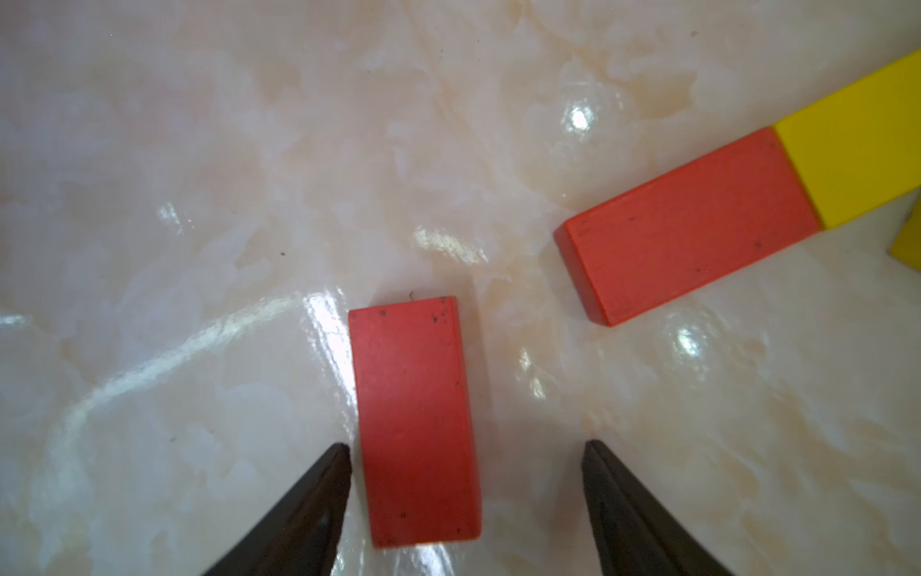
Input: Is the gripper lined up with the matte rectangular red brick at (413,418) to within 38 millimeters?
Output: Yes.
